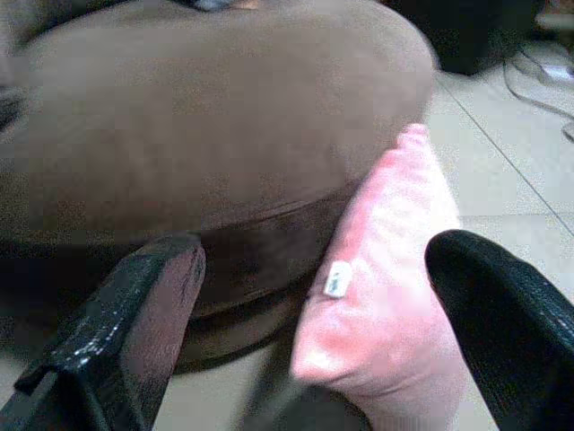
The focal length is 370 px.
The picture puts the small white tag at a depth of 33.4 centimetres.
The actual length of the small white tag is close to 3.5 centimetres.
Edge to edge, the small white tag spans 2.0 centimetres.
